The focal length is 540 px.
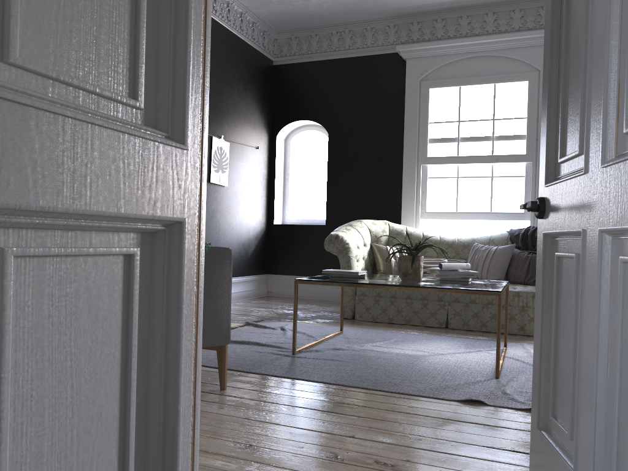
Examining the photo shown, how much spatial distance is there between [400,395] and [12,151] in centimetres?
259

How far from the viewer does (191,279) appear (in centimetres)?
127

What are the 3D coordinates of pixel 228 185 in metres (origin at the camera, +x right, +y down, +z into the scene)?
(-1.11, -0.79, 7.08)

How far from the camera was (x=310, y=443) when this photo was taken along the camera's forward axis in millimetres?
2279

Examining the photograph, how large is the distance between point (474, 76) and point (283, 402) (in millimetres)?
5561

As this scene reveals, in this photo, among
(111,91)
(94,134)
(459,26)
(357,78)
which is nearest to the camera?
(94,134)

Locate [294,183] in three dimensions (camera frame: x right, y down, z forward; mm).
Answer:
(-298, -967, 8384)

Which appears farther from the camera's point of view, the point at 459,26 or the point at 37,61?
the point at 459,26

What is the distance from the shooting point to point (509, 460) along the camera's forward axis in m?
2.16

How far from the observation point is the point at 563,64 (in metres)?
1.79

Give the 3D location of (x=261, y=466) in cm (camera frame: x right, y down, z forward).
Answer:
(-20, 82, 203)

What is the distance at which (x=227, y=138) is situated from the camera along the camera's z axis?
7.02 m

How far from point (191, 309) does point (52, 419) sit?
39cm

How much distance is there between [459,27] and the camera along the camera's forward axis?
23.3 ft

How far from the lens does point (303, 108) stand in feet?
26.1

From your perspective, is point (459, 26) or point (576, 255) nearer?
point (576, 255)

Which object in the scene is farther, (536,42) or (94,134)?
(536,42)

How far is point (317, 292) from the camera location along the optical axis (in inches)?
308

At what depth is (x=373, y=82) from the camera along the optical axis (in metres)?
7.57

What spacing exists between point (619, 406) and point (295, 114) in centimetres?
716

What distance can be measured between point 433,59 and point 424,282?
13.7 ft

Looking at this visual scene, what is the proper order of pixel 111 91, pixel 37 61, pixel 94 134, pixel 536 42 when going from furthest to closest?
pixel 536 42
pixel 111 91
pixel 94 134
pixel 37 61

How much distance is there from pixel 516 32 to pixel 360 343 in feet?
15.5
